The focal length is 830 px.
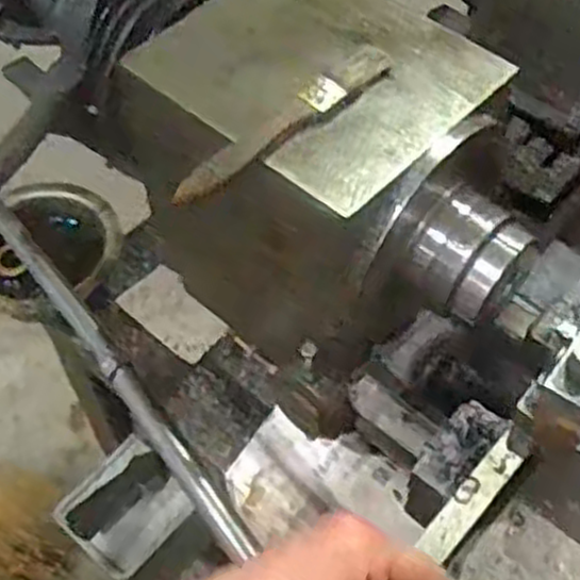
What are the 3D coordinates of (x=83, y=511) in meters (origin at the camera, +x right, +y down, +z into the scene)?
(-0.160, 0.172, 0.655)

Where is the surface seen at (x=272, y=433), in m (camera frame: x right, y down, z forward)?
(-0.013, 0.111, 0.643)

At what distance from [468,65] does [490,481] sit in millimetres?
236

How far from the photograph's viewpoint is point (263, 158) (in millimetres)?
424

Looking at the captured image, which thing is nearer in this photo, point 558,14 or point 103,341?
point 103,341

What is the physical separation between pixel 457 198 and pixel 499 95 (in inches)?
2.50

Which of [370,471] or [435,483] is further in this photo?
[370,471]

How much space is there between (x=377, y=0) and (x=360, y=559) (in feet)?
1.119

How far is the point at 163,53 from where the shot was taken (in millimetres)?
487

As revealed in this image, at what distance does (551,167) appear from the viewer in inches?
28.17

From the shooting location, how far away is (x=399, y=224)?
440 millimetres

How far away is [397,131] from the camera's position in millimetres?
442

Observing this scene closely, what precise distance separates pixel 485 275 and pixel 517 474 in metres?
0.115

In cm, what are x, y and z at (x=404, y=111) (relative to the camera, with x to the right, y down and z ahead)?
(6.3, -9.8, 44.9)

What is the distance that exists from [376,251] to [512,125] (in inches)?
13.45

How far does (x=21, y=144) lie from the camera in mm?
558

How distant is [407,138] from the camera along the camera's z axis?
43.9 centimetres

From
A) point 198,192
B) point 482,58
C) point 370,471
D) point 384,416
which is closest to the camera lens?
point 198,192

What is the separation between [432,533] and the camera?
438mm

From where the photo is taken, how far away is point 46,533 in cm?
124.1

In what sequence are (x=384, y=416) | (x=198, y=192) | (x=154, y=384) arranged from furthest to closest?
(x=154, y=384)
(x=384, y=416)
(x=198, y=192)

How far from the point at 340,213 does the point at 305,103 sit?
72 millimetres

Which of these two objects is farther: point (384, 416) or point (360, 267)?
point (384, 416)
